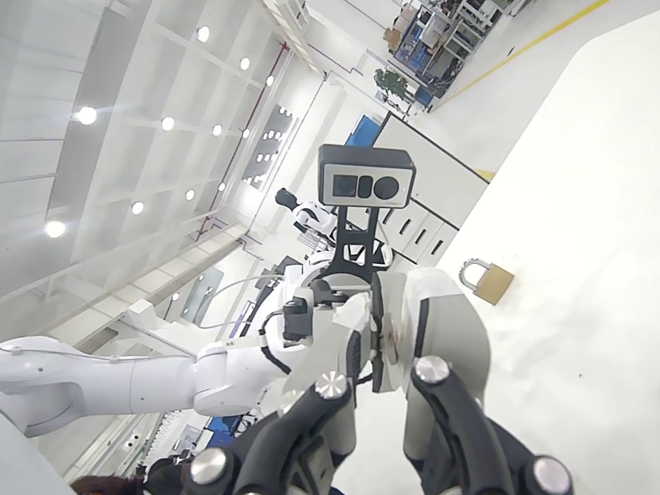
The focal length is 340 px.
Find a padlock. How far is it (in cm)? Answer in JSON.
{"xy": [495, 280], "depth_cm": 40.5}
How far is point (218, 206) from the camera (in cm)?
597.4
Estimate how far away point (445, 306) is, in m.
0.10
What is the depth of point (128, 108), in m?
3.62
